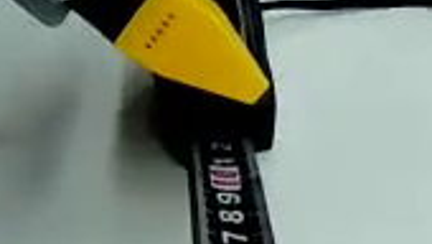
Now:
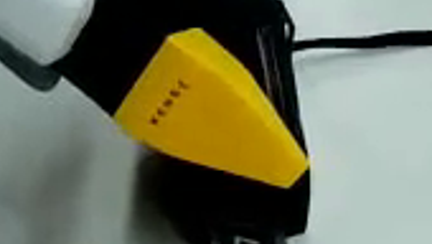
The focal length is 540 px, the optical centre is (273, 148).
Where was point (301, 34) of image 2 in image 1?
out of view
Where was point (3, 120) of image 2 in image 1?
out of view
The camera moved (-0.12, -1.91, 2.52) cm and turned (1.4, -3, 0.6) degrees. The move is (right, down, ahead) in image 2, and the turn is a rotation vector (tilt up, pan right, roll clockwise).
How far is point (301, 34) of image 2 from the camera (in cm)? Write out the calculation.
Same point in image 1: out of view, so can't triangulate
Depth by eye: about 30.5 cm
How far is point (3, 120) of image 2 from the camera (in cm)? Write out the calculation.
Same point in image 1: out of view, so can't triangulate
Depth by eye: about 28.7 cm
